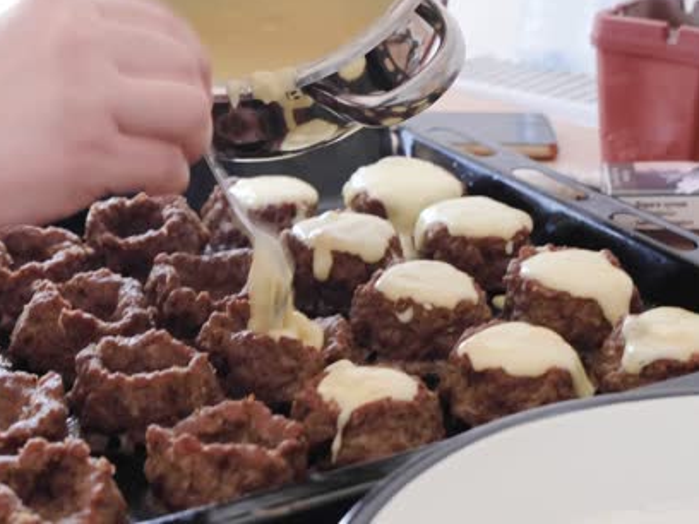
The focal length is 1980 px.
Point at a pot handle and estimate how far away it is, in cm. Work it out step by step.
Pixel: (410, 88)
Edges: (350, 119), (463, 38)
Apparent span = sqrt((463 - 350)**2 + (119 - 38)**2) = 139 px
True span ~ 5.8 cm
Distance from the camera = focal length * true span / apparent span = 1980 * 5.8 / 139 = 82.6 cm
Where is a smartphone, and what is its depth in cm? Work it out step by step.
Pixel: (502, 132)
Edges: (425, 120), (555, 141)
Apparent span = sqrt((555 - 425)**2 + (141 - 120)**2) = 132 px
True span ~ 8.0 cm
Distance from the camera = focal length * true span / apparent span = 1980 * 8.0 / 132 = 120.0 cm
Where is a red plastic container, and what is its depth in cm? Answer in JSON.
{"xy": [674, 77], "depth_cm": 111.8}
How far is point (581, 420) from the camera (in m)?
0.73
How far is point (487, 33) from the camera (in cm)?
160.7
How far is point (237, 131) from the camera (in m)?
0.82
